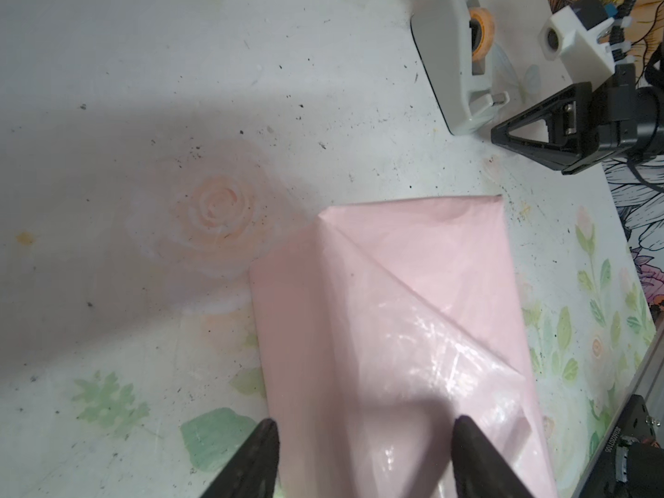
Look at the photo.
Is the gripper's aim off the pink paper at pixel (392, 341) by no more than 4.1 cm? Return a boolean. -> True
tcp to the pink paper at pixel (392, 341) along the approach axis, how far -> 0.3 in.
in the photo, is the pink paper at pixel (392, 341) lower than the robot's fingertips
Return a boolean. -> False.
